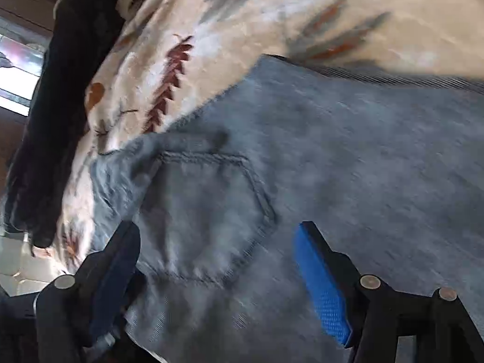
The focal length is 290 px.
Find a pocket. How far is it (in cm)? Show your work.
Position in the image: (203, 216)
Opposite edges: (195, 281), (213, 153)
Apparent span = √((213 - 195)² + (281 - 153)²) = 129 px
True span ≈ 10.3 cm
Distance = focal length × true span / apparent span = 290 × 10.3 / 129 = 23.2 cm
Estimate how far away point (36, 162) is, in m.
0.51
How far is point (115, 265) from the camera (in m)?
0.09
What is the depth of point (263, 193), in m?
0.19
